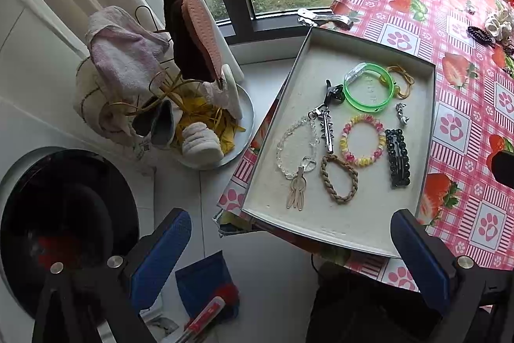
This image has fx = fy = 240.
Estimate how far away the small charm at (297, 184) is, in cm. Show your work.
Physical size ≈ 5.2 cm
Endpoints: (294, 206), (301, 166)
Apparent size = sqrt((301 - 294)^2 + (206 - 166)^2) = 41 px
Distance from the camera = focal length * physical size / apparent size = 240 * 5.2 / 41 = 30.4 cm
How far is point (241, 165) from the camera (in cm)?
30.6
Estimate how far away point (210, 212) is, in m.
0.85
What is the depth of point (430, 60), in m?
0.36
